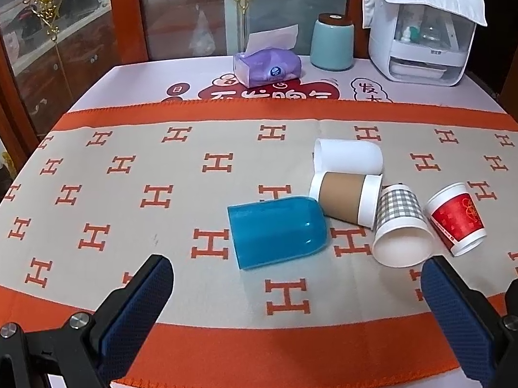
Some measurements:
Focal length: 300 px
Prompt: To grasp the blue cup, what opening width is needed? Give it in centimetres. Number only.
Response: 7.0

Prompt: i need the depth for the blue cup
Give it in centimetres. Number only.
Response: 30.8

